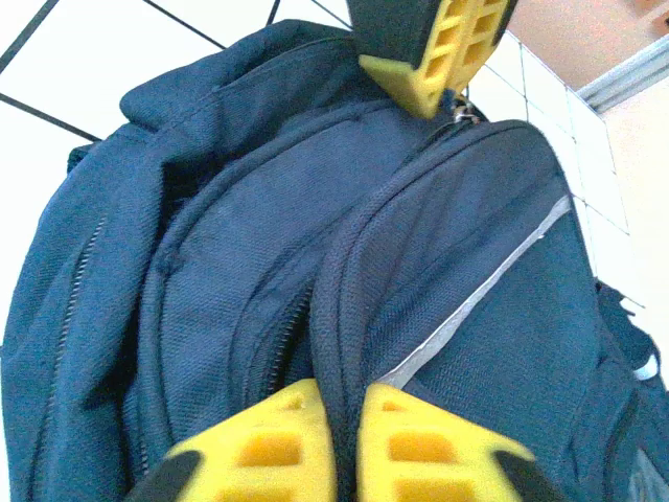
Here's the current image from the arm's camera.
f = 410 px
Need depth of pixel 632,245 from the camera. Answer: 20.8 inches
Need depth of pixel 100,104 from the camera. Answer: 7.8 inches
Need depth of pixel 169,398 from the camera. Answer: 4.2 inches
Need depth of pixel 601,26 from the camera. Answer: 22.9 inches
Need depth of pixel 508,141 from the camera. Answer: 7.6 inches
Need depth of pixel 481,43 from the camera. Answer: 6.9 inches
